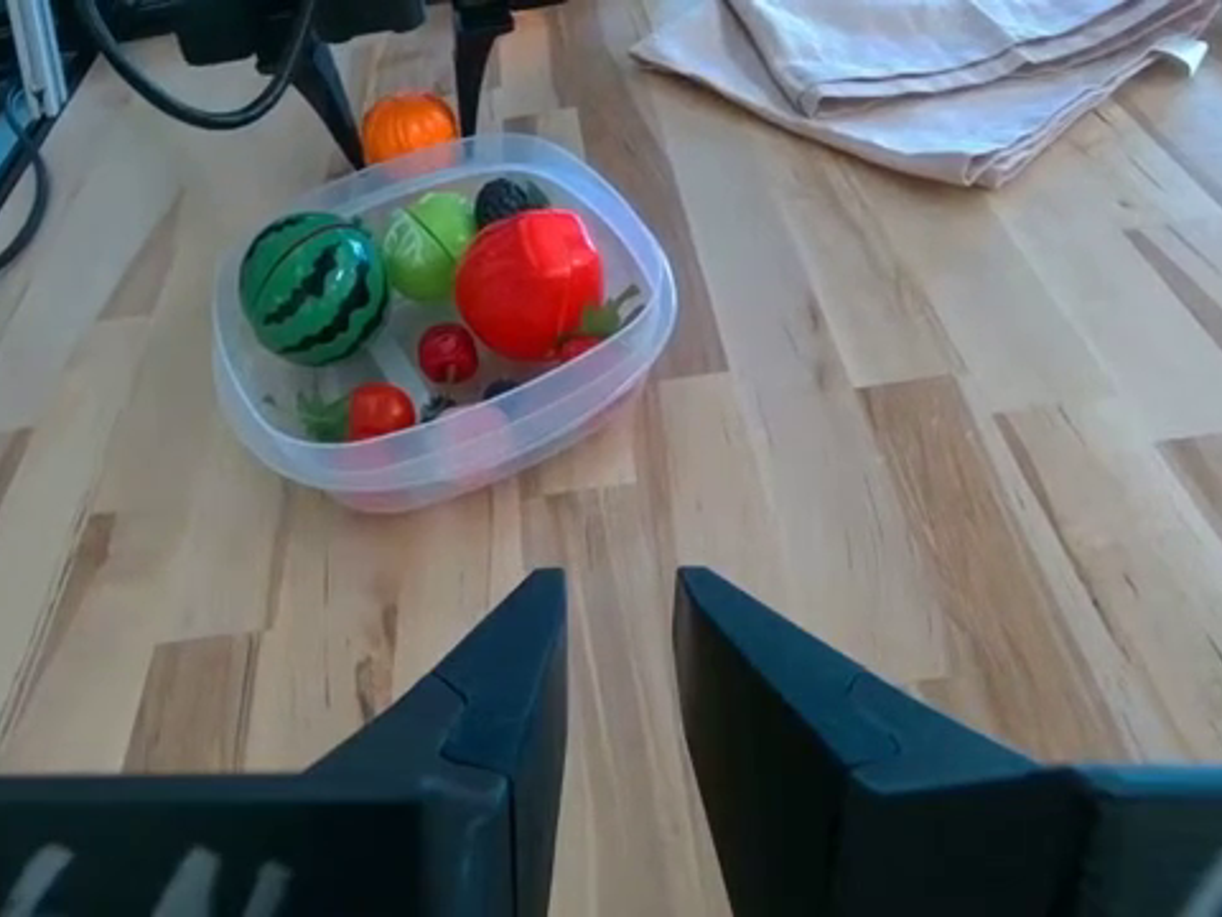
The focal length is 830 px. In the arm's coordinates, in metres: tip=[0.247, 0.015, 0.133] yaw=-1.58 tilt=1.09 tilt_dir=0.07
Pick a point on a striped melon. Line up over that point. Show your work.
Striped melon: pixel (314, 286)
Spot straight below the gripper: (676, 886)
Gap right in the picture ≈ -0.110 m
Gap up in the picture ≈ 0.188 m
Picture right, in the arm's axes = (cos(yaw), sin(yaw)) = (cos(-1.58), sin(-1.58)) = (-0.009, -1.000)
Picture up, in the arm's axes = (-sin(yaw), cos(yaw)) = (1.000, -0.009)
Move = gap right × picture right + gap up × picture up = -0.110 × (-0.009, -1.000) + 0.188 × (1.000, -0.009) = (0.189, 0.108) m
New position = tip + move = (0.247, 0.015) + (0.189, 0.108) = (0.436, 0.123) m
Length of the move = √(0.189² + 0.108²) = 0.218 m
Lined up before the move (within 0.02 m)? 0.218 ≥ 0.02, so no
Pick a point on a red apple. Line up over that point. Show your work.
Red apple: pixel (530, 281)
Spot straight below the gripper: (676, 886)
Gap right in the picture ≈ -0.032 m
Gap up in the picture ≈ 0.185 m
Picture right, in the arm's axes = (cos(yaw), sin(yaw)) = (cos(-1.58), sin(-1.58)) = (-0.009, -1.000)
Picture up, in the arm's axes = (-sin(yaw), cos(yaw)) = (1.000, -0.009)
Move = gap right × picture right + gap up × picture up = -0.032 × (-0.009, -1.000) + 0.185 × (1.000, -0.009) = (0.185, 0.030) m
New position = tip + move = (0.247, 0.015) + (0.185, 0.030) = (0.432, 0.045) m
Length of the move = √(0.185² + 0.030²) = 0.187 m
Lined up before the move (within 0.02 m)? 0.187 ≥ 0.02, so no
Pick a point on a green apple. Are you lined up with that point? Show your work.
Green apple: pixel (434, 248)
Spot straight below the gripper: (676, 886)
Gap right in the picture ≈ -0.069 m
Gap up in the picture ≈ 0.213 m
Picture right, in the arm's axes = (cos(yaw), sin(yaw)) = (cos(-1.58), sin(-1.58)) = (-0.009, -1.000)
Picture up, in the arm's axes = (-sin(yaw), cos(yaw)) = (1.000, -0.009)
Move = gap right × picture right + gap up × picture up = -0.069 × (-0.009, -1.000) + 0.213 × (1.000, -0.009) = (0.214, 0.067) m
New position = tip + move = (0.247, 0.015) + (0.214, 0.067) = (0.461, 0.082) m
Length of the move = √(0.214² + 0.067²) = 0.224 m
Lined up (within 0.02 m)? 0.224 ≥ 0.02, so no
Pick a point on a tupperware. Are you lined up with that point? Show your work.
Tupperware: pixel (444, 327)
Spot straight below the gripper: (676, 886)
Gap right in the picture ≈ -0.070 m
Gap up in the picture ≈ 0.194 m
Picture right, in the arm's axes = (cos(yaw), sin(yaw)) = (cos(-1.58), sin(-1.58)) = (-0.009, -1.000)
Picture up, in the arm's axes = (-sin(yaw), cos(yaw)) = (1.000, -0.009)
Move = gap right × picture right + gap up × picture up = -0.070 × (-0.009, -1.000) + 0.194 × (1.000, -0.009) = (0.195, 0.068) m
New position = tip + move = (0.247, 0.015) + (0.195, 0.068) = (0.442, 0.083) m
Length of the move = √(0.195² + 0.068²) = 0.207 m
Lined up (within 0.02 m)? 0.207 ≥ 0.02, so no
